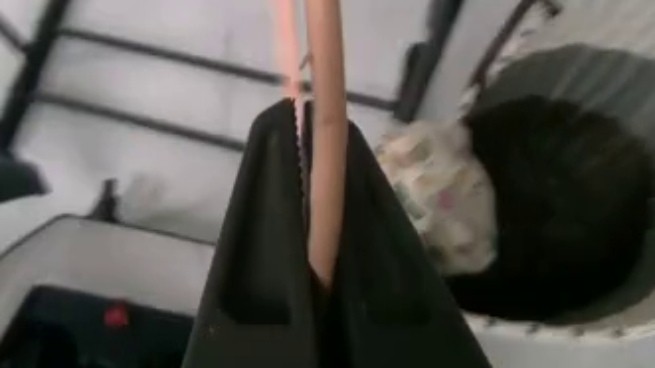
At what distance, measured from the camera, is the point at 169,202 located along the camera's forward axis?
115.3 centimetres

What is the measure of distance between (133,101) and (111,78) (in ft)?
0.224

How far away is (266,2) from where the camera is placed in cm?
124.3

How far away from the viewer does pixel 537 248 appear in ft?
3.643

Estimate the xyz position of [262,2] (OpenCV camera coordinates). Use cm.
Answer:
(-13.1, -35.8, 124.3)

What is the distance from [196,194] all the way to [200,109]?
164mm

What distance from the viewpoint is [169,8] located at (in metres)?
1.237

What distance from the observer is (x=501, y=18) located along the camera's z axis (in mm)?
1243

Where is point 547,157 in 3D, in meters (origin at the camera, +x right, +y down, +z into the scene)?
(0.359, -0.047, 1.115)

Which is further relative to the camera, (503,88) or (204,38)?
(204,38)

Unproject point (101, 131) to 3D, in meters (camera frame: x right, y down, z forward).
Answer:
(-0.431, -0.100, 1.175)

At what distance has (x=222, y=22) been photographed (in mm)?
1232

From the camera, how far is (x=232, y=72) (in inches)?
47.47

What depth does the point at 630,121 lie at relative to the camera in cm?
101.8

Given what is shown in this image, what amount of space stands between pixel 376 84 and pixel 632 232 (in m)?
0.483

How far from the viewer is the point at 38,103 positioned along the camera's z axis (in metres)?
1.182

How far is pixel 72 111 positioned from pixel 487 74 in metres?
0.812

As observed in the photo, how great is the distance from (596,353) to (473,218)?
0.489 metres

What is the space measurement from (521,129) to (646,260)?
0.893 feet
